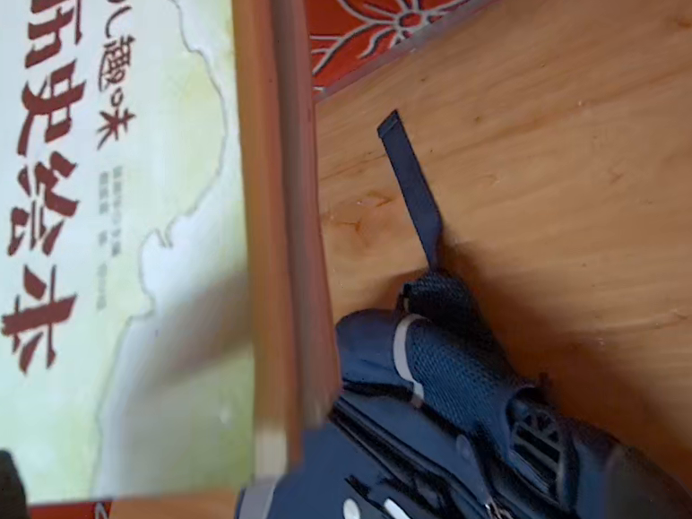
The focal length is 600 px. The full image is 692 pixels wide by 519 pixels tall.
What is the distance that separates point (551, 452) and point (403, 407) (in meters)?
0.10

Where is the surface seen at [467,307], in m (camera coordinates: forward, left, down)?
(0.398, -0.075, 0.024)

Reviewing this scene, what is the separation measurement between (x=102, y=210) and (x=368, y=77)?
49.6cm

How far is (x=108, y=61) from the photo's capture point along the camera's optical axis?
0.439 feet

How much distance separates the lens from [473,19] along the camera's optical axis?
0.49 metres

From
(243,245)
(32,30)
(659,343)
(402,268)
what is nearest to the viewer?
(243,245)

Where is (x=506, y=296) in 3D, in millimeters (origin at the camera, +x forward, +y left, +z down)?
(407, -102, 18)

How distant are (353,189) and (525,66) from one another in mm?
194

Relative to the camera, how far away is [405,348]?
37.8cm

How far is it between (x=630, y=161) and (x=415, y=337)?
0.16 m

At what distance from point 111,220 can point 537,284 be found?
31.3 centimetres

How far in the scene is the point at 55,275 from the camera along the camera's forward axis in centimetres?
13.4

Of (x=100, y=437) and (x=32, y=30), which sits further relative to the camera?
(x=32, y=30)

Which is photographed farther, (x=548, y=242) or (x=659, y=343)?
(x=548, y=242)

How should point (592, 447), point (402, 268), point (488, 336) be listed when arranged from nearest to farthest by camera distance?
point (592, 447)
point (488, 336)
point (402, 268)

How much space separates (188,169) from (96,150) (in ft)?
0.10

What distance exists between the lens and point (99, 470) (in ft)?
0.40

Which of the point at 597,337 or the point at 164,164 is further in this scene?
the point at 597,337

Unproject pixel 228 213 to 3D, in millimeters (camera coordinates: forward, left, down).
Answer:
(112, 22, -9)

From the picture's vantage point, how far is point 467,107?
471 mm

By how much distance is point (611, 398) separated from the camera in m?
0.34

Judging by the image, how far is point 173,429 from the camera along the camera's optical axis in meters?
0.11

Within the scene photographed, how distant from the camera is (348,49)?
0.61m
